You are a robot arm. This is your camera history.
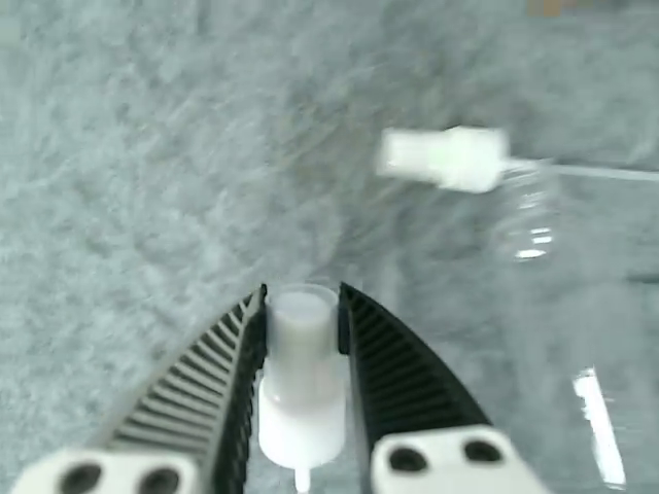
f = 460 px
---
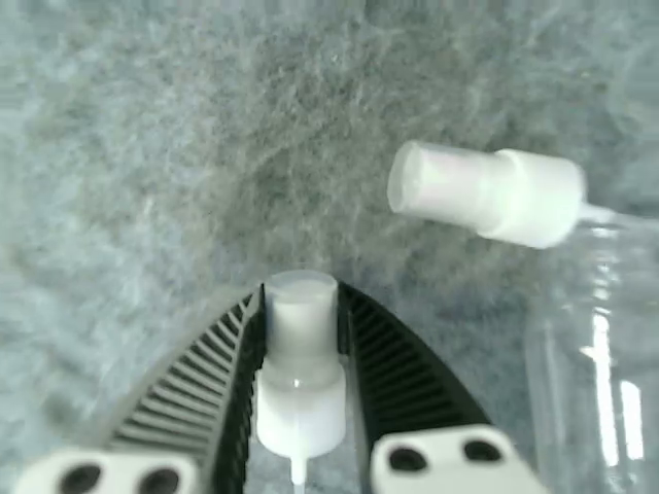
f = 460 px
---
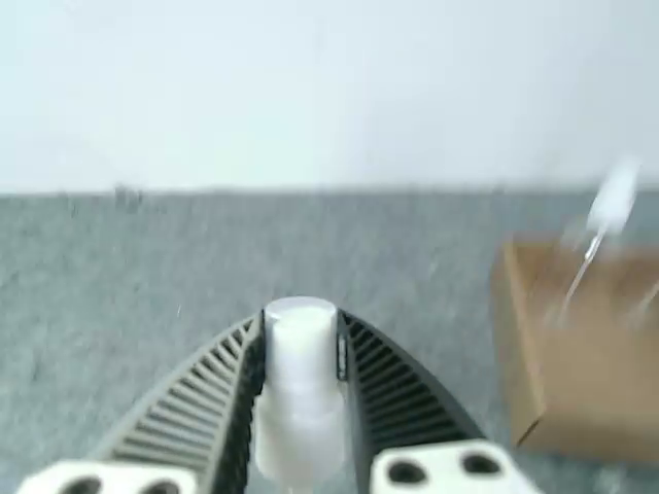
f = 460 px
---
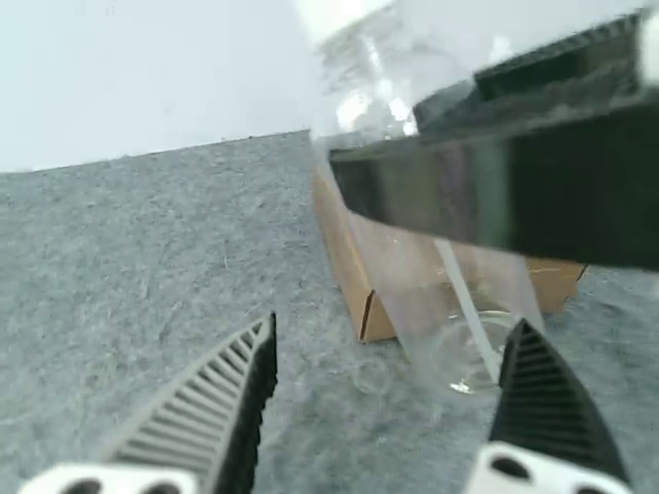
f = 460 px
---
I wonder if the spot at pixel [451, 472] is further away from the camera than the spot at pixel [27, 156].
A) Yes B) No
B)
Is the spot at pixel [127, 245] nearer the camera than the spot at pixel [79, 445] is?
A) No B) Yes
A)
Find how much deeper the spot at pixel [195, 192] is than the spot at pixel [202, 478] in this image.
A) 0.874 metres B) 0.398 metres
B)
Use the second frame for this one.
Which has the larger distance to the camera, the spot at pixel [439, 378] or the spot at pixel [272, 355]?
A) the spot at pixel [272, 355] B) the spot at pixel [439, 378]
A)
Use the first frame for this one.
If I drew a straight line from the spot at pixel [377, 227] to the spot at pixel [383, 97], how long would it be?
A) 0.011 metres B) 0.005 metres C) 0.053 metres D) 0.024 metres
C)
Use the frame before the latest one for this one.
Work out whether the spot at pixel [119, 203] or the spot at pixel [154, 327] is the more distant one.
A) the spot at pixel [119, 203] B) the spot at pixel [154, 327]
A)
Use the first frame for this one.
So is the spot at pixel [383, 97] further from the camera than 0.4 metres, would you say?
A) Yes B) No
B)
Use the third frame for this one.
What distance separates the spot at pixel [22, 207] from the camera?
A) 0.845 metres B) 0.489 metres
B)
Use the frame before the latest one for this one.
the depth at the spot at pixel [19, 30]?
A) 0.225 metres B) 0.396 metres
B)
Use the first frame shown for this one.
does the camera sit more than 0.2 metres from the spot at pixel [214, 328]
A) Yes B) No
B)
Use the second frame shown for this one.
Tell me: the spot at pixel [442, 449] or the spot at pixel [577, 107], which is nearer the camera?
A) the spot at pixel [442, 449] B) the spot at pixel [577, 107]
A)
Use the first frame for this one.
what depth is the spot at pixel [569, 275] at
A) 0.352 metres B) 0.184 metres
B)
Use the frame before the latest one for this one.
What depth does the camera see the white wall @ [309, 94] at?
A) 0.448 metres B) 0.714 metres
A)
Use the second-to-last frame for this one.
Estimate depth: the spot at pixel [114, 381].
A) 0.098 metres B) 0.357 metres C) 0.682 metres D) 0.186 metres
B)
